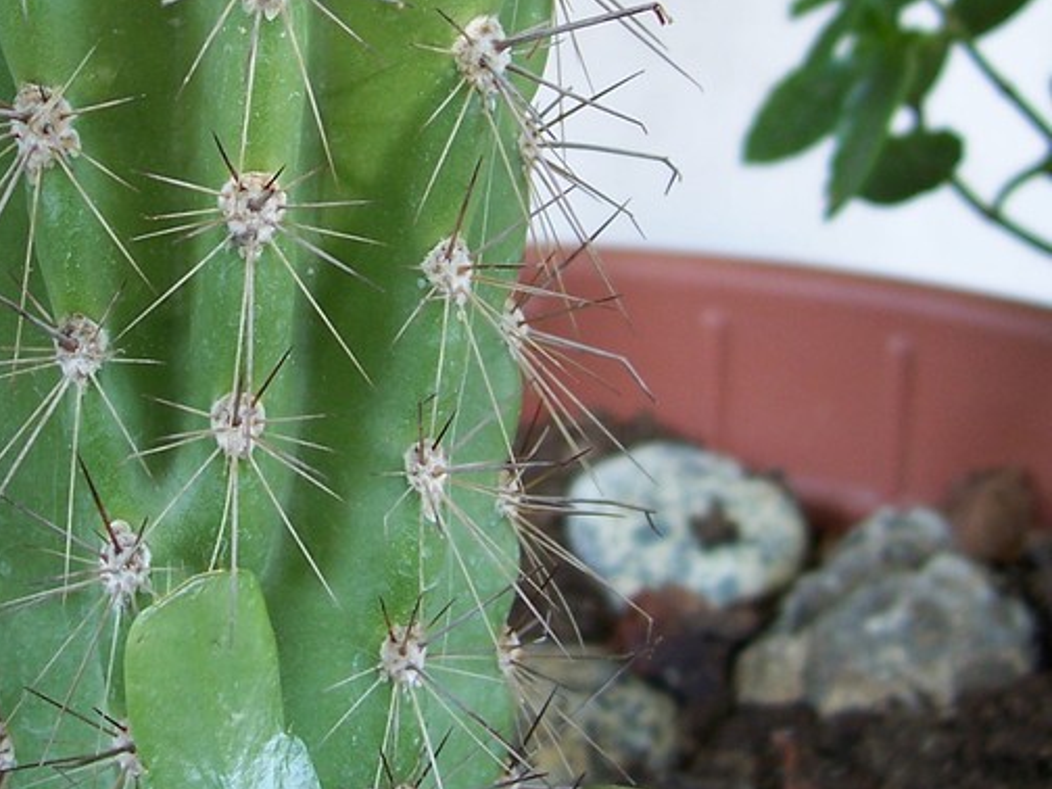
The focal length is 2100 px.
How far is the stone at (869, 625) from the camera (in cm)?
56.0
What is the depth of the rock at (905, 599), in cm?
56.0
